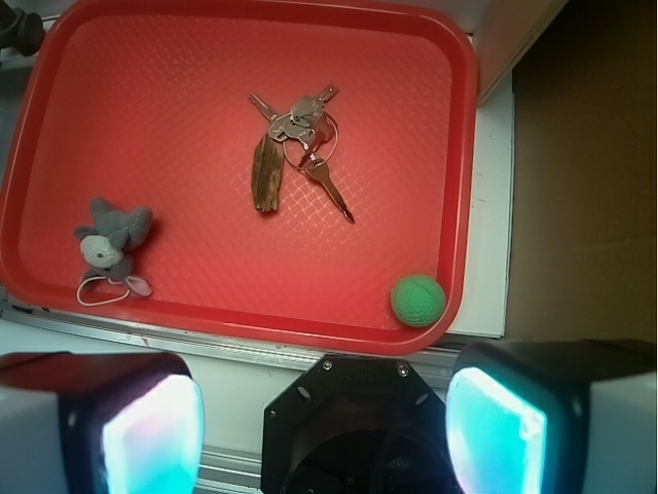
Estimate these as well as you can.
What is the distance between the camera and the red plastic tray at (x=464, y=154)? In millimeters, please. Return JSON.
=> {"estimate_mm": 279}
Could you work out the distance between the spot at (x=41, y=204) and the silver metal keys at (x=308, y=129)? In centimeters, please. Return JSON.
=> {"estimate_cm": 25.7}
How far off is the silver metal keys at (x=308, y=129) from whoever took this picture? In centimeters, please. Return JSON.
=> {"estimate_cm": 28.9}
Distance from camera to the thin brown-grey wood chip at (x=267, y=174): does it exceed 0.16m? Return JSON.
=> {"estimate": true}
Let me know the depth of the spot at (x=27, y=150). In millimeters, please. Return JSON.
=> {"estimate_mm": 298}
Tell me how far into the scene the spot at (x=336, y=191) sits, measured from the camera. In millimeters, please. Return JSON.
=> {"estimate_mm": 289}
